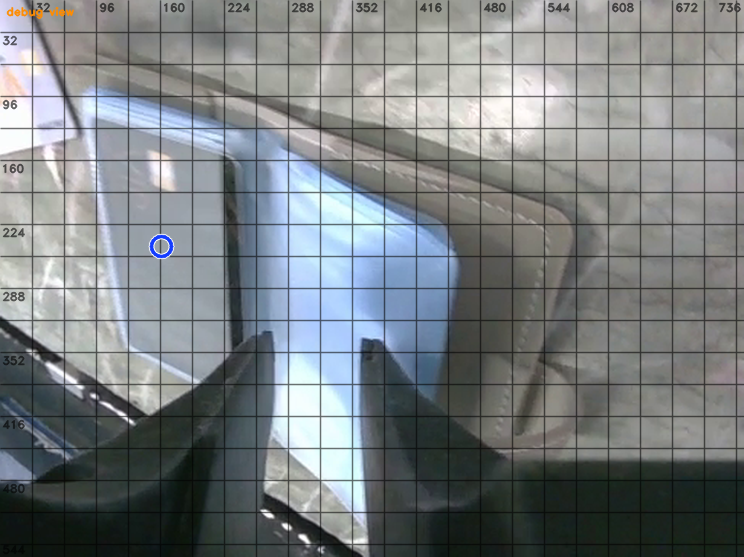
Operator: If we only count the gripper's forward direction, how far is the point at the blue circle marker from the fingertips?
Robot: approx. 0.052 m
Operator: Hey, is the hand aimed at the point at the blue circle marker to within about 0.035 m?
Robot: nope
